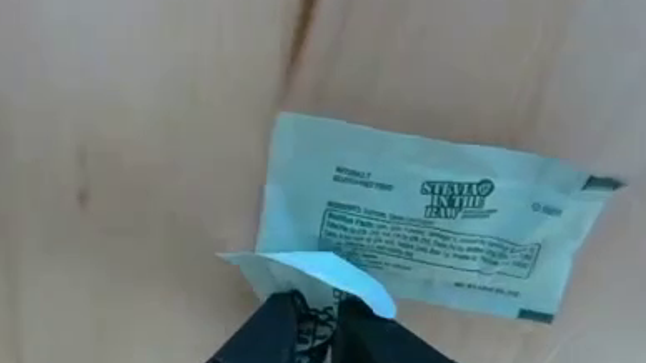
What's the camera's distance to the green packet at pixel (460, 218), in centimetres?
Around 9.9 centimetres
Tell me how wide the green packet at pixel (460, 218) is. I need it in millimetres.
Around 31 millimetres
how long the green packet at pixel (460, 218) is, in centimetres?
Around 6.3 centimetres
